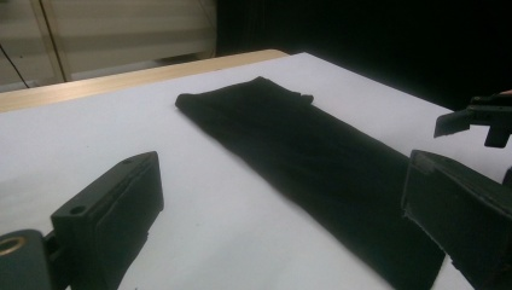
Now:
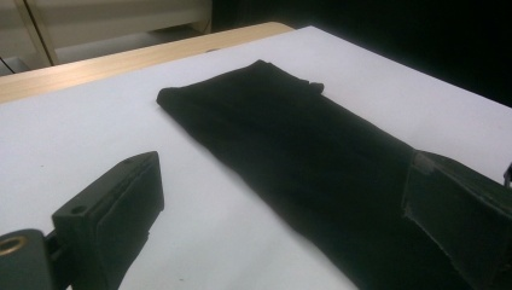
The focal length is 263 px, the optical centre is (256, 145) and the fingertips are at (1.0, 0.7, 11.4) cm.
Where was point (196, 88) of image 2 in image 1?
[207, 95]
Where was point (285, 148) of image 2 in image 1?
[281, 141]
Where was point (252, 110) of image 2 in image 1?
[254, 113]
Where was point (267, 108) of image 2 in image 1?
[265, 112]
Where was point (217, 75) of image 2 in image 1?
[225, 86]
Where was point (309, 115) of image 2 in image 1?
[301, 118]
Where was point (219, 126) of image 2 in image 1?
[227, 124]
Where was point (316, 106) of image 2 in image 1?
[308, 113]
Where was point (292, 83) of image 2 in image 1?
[287, 95]
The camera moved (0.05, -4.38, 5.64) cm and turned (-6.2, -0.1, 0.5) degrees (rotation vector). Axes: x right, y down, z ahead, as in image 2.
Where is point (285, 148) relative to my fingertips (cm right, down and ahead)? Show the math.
Same point in image 1: (281, 141)
Lens distortion: small
With the camera's turn undone = (281, 141) rotated by (6.2, 0.1, -0.5) degrees = (281, 112)
Parallax in y = 112 - 148 = -36 px
Pixels from centre = 112 - 145 = -33 px
Depth = (focal length · move down - pixels from centre · move ahead) / parallax = (263 · (-4.38) - (-33) · 5.64) / (-36) = (-1151.94 - (-186.12)) / (-36) = -965.82 / (-36) = 26.8 cm
Right of the camera = (x - centre x) · depth / focal length = (285 - 256) · 26.8 / 263 = 3.0 cm
Down from the camera = (y - centre y) · depth / focal length = (148 - 145) · 26.8 / 263 = 0.3 cm
Offset = (right, down, depth) - fingertips = (3.0, 0.3, 26.8) - (1.0, 0.7, 11.4) = (2.0, -0.4, 15.4) cm
Between the fingers? no
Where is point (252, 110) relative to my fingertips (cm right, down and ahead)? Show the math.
Same point in image 1: (254, 113)
Lens distortion: small
With the camera's turn undone = (254, 113) rotated by (6.2, 0.1, -0.5) degrees = (254, 84)
Parallax in y = 84 - 110 = -26 px
Pixels from centre = 84 - 145 = -61 px
Depth = (focal length · move down - pixels from centre · move ahead) / parallax = (263 · (-4.38) - (-61) · 5.64) / (-26) = (-1151.94 - (-344.04)) / (-26) = -807.9 / (-26) = 31.1 cm
Right of the camera = (x - centre x) · depth / focal length = (252 - 256) · 31.1 / 263 = -0.5 cm
Down from the camera = (y - centre y) · depth / focal length = (110 - 145) · 31.1 / 263 = -4.1 cm
Offset = (right, down, depth) - fingertips = (-0.5, -4.1, 31.1) - (1.0, 0.7, 11.4) = (-1.5, -4.8, 19.7) cm
Between the fingers? no
